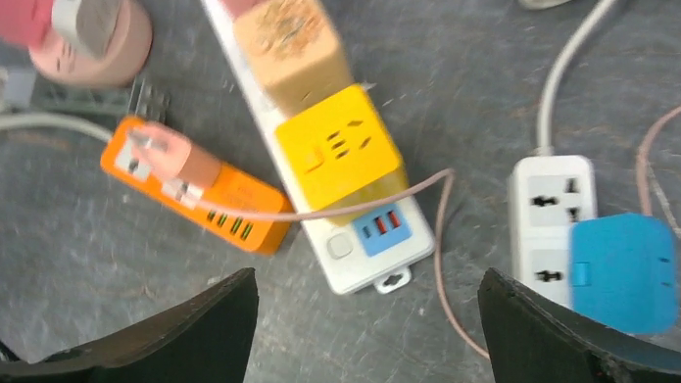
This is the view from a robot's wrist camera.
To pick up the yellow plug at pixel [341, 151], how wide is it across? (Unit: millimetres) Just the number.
60
